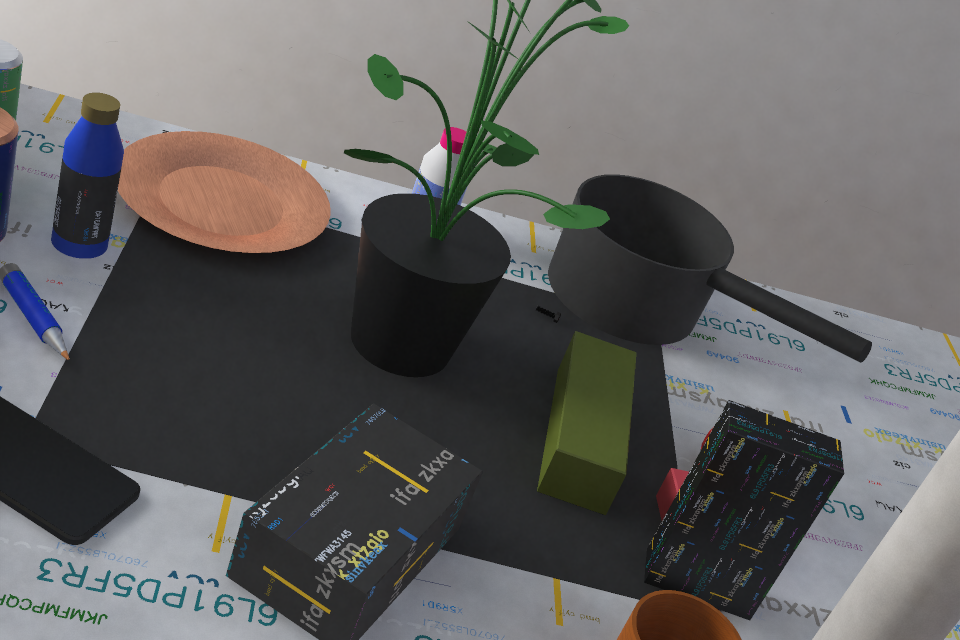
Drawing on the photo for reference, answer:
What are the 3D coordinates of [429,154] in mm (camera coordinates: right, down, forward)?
(-50, -165, 1274)

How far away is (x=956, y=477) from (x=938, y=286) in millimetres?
1208

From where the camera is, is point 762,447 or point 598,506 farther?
point 598,506

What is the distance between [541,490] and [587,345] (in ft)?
0.544

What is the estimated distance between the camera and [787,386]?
1.302 m

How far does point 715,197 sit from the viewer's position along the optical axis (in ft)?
5.494

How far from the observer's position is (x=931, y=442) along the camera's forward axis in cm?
130.2

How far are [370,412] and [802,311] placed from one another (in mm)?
457

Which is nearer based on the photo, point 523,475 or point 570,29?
point 570,29

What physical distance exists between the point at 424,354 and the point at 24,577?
1.291 feet

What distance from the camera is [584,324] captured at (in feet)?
4.189

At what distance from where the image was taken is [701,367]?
4.203 ft

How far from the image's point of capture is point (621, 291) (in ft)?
4.093

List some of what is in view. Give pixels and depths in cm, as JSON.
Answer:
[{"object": "bottle", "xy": [89, 180], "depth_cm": 106.8}, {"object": "marker", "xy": [33, 308], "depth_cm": 101.6}]

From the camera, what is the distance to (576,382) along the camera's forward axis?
110.6 cm

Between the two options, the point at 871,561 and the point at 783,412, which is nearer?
the point at 871,561

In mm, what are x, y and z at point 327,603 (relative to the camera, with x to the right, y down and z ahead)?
(-101, 187, 843)

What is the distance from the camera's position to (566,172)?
165.2cm
